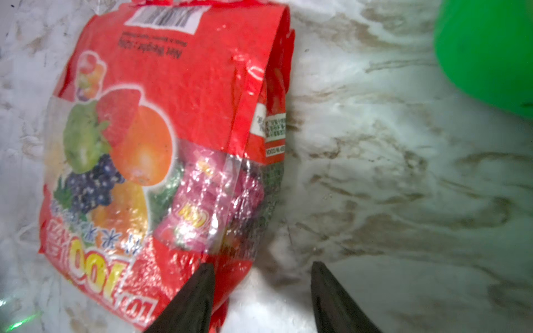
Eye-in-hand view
1. The gripper must shift which way to line up with the big red fruit-print bag at (165, 147), left or right? Answer in a sentence.
Compared with the jaws, the big red fruit-print bag at (165, 147) is off to the left.
2. Estimate the distance from the camera to the big red fruit-print bag at (165, 147). Answer in a sentence.
From the look of it, the big red fruit-print bag at (165, 147) is 9.0 centimetres from the camera.
3. What is the up/down distance the TCP must travel in the tool frame to align with the big red fruit-print bag at (165, 147)? Answer in a sentence.
In end-effector coordinates, the vertical delta from the gripper's pointing axis to the big red fruit-print bag at (165, 147) is 5.5 centimetres up.
